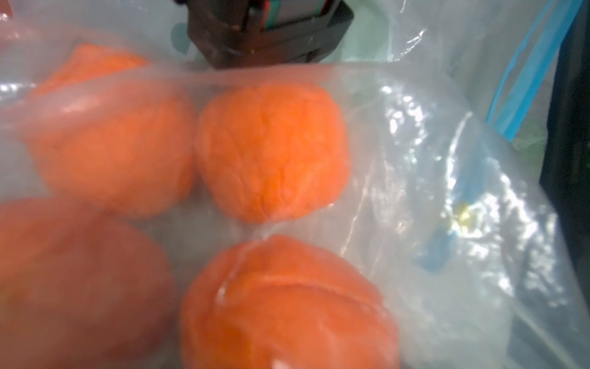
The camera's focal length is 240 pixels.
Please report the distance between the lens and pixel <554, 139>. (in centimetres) 17.2 centimetres
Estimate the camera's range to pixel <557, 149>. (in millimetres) 167 millimetres
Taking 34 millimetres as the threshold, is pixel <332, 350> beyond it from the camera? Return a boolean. True
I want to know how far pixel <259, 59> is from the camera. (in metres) 0.081 metres
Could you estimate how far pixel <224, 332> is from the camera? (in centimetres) 6.4 centimetres
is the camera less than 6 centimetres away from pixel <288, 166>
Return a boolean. False
